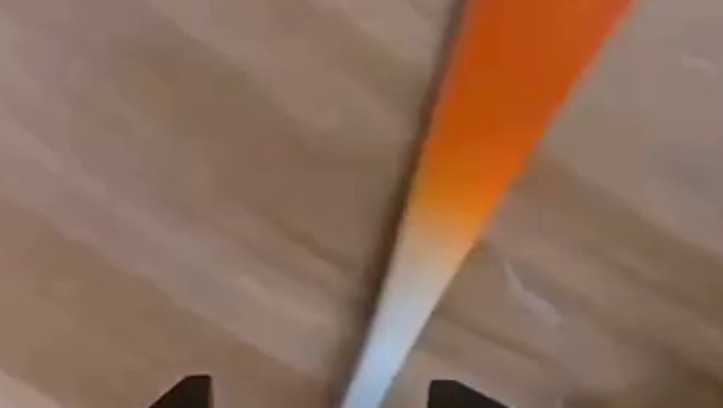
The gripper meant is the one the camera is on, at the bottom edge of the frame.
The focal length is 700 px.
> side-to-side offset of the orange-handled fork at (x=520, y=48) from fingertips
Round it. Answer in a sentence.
Measured left/right from the fingertips, the orange-handled fork at (x=520, y=48) sits 2 cm right.
